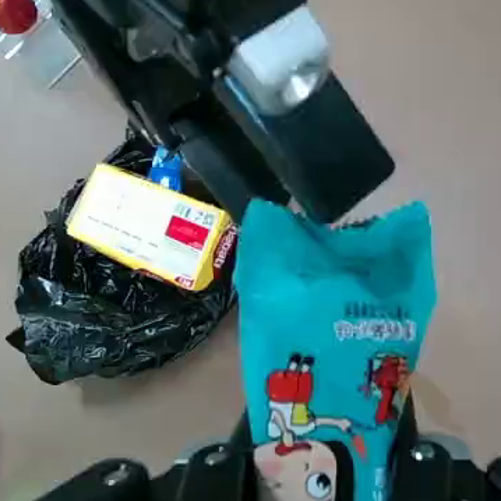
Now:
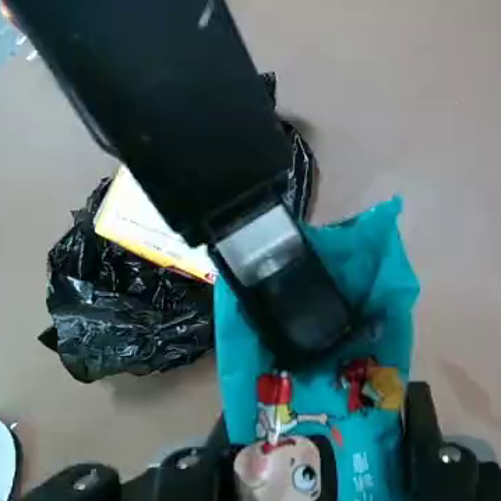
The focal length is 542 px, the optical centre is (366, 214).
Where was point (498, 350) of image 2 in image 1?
[462, 359]
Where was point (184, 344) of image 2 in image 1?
[153, 346]
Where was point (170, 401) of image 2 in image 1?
[138, 404]
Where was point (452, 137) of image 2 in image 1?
[425, 148]
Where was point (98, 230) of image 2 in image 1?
[70, 232]
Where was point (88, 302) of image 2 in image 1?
[58, 303]
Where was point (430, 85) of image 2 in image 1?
[405, 96]
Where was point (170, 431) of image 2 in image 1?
[137, 434]
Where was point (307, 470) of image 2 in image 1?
moved
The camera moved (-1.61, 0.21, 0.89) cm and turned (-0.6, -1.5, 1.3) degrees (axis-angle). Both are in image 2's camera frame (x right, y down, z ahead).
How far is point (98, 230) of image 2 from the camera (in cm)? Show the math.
In image 1: (70, 232)
Lens distortion: small
Corrected for the turn = (70, 232) rotated by (0.6, 1.5, -1.3) degrees = (89, 233)
Shift in x = 89 − 98 = -9 px, too small to triangulate
Depth by eye ≈ 64.5 cm
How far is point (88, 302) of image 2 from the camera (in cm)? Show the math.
In image 1: (58, 303)
Lens distortion: small
Corrected for the turn = (58, 303) rotated by (0.6, 1.5, -1.3) degrees = (79, 303)
Shift in x = 79 − 88 = -9 px, too small to triangulate
Depth by eye ≈ 64.6 cm
